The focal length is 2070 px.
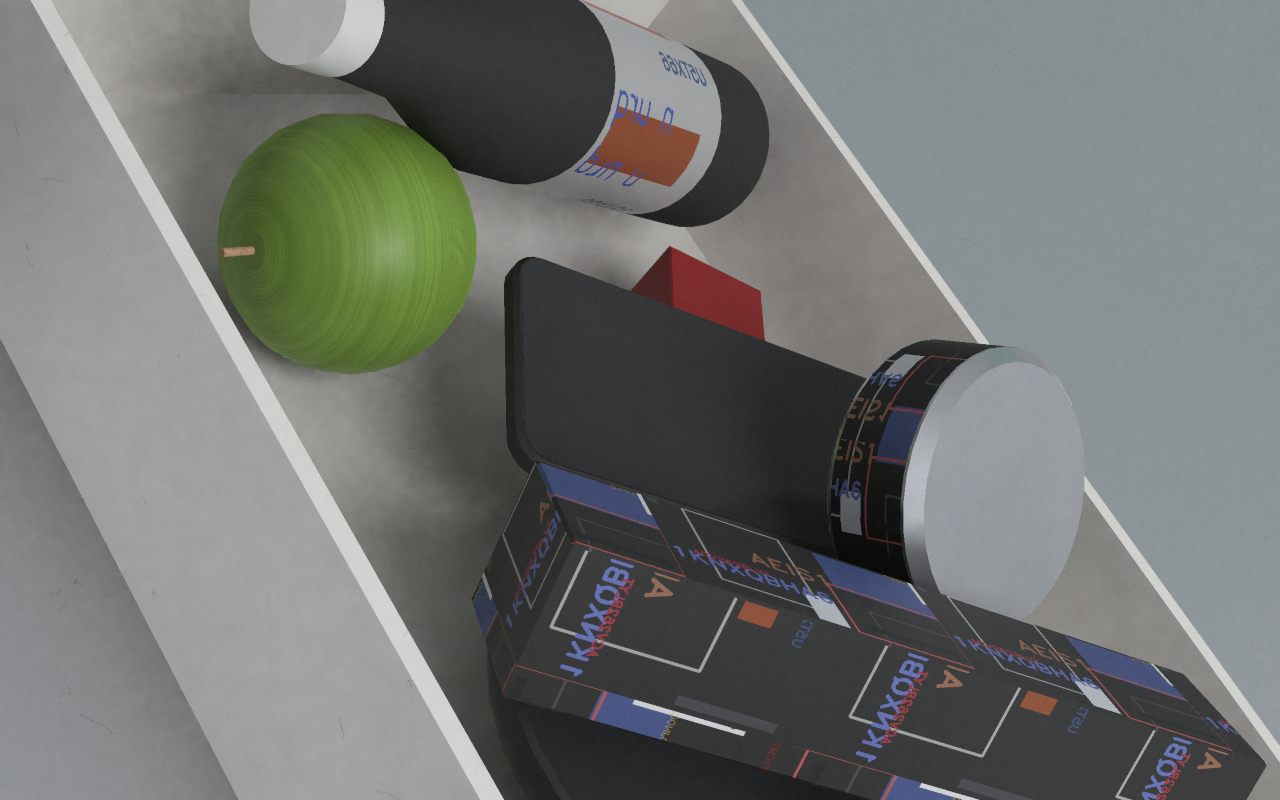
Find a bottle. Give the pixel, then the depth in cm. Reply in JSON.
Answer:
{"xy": [543, 96], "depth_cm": 58.6}

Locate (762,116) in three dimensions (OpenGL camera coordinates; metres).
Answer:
(0.042, 0.097, -0.712)

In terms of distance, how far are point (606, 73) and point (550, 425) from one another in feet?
0.357

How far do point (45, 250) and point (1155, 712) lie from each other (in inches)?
12.36

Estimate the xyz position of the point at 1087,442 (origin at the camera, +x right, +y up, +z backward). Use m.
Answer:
(0.184, -0.018, -0.853)

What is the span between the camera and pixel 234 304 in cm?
58.5

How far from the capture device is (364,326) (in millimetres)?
567

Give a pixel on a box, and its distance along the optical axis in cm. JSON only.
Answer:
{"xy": [825, 664], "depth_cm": 50.6}

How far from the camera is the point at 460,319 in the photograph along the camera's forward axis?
663 mm

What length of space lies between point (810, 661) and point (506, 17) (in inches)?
7.92

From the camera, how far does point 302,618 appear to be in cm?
47.8

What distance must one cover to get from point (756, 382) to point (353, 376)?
0.122 metres

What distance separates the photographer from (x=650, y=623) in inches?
19.29

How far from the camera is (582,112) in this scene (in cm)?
60.0

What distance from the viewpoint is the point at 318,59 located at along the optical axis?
1.709ft

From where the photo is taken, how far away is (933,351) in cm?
59.3

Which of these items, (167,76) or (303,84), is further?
(303,84)

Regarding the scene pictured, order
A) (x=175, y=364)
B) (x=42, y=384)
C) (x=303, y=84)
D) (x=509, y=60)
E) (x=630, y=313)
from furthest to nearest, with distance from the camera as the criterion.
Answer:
(x=303, y=84)
(x=630, y=313)
(x=509, y=60)
(x=42, y=384)
(x=175, y=364)

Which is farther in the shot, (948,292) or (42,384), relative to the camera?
(948,292)
